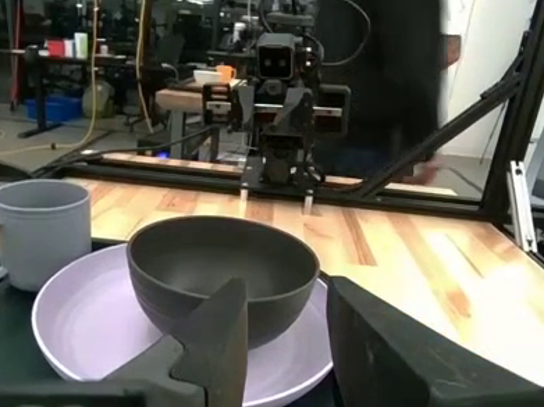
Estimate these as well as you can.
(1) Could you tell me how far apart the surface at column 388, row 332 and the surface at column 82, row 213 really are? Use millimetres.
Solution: 392 mm.
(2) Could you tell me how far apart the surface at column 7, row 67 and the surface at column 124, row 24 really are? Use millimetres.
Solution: 1284 mm.
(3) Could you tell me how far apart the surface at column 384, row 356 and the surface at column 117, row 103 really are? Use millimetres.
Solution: 4896 mm.
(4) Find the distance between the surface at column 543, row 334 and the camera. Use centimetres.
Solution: 46.2 cm.
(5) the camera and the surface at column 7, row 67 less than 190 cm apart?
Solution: No.
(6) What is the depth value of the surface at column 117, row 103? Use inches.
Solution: 180.2 in.
